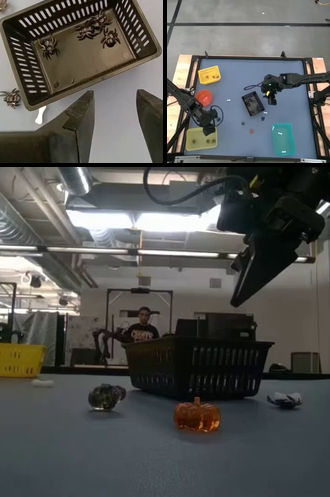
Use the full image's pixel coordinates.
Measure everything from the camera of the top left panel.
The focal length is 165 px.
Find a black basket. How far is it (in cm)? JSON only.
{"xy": [80, 47], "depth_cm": 23.2}
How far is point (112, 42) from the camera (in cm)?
22.8
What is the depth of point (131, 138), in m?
0.211
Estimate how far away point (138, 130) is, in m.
0.212
